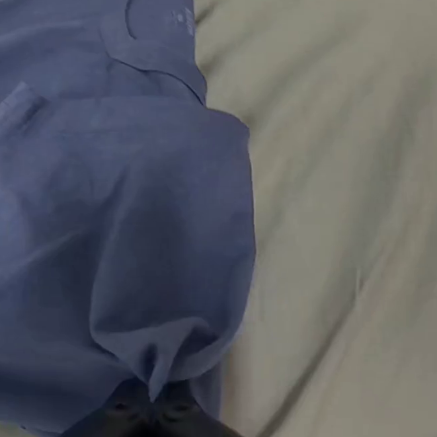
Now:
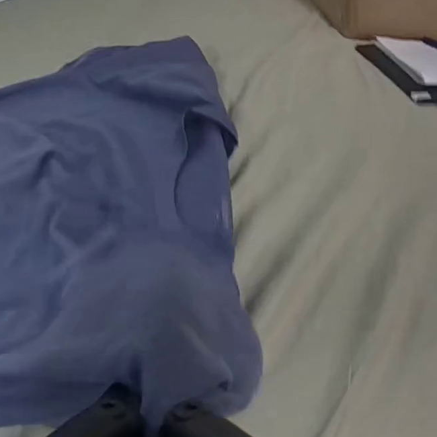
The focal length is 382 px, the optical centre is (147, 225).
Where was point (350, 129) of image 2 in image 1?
out of view
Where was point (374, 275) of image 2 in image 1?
[385, 152]
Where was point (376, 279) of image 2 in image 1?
[389, 156]
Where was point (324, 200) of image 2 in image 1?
[311, 56]
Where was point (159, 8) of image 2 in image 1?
out of view
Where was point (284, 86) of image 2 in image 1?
out of view
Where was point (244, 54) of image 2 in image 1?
out of view
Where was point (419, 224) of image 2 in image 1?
out of view
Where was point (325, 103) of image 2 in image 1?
out of view
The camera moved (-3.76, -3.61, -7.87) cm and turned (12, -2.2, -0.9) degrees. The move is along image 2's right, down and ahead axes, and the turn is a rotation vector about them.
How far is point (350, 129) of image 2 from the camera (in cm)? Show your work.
Same point in image 1: out of view, so can't triangulate
Depth ≈ 34.8 cm
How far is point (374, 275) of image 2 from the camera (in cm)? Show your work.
Same point in image 1: (385, 152)
Lens distortion: too large to triangulate
Depth ≈ 24.2 cm
